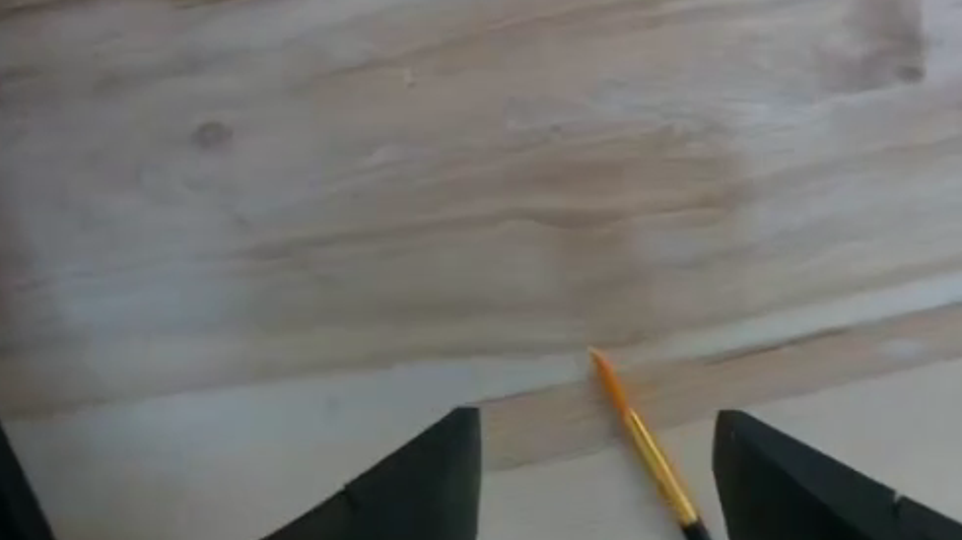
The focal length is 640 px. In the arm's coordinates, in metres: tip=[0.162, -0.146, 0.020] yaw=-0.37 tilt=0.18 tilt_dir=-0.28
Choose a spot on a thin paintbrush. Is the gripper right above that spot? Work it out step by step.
Thin paintbrush: pixel (663, 483)
Spot straight below the gripper: (572, 392)
Error right in the image ~ 0.019 m
Error up in the image ~ -0.022 m
Image right, in the arm's axes = (cos(yaw), sin(yaw)) = (cos(-0.37), sin(-0.37)) = (0.932, -0.362)
Image up, in the arm's axes = (-sin(yaw), cos(yaw)) = (0.362, 0.932)
Move = error right * image right + error up * image up = 0.019 * (0.932, -0.362) + (-0.022) * (0.362, 0.932) = (0.010, -0.027) m
Goal = tip + move = (0.162, -0.146) + (0.010, -0.027) = (0.172, -0.173) m
Distance to move = sqrt(0.010**2 + (-0.027)**2) = 0.029 m
Lined up (within 0.02 m)? 0.029 >= 0.02, so no
